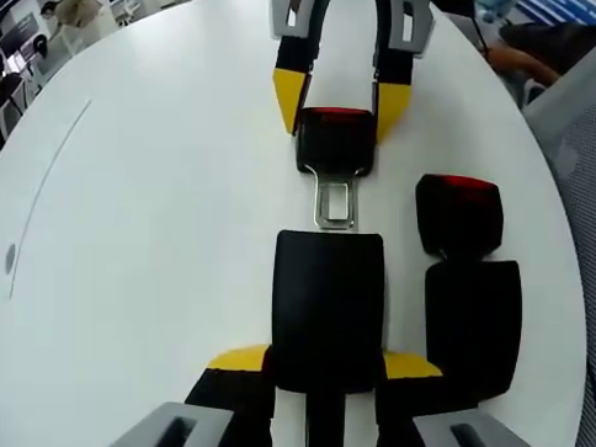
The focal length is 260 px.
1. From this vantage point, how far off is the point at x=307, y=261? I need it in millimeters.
about 111 millimeters
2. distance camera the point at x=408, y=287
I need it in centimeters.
about 13.7 centimeters
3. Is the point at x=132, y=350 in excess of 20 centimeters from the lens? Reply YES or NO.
NO
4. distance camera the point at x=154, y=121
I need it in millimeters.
about 212 millimeters
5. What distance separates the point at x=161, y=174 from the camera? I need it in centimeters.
about 18.2 centimeters
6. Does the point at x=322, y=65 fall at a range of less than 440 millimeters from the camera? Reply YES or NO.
YES
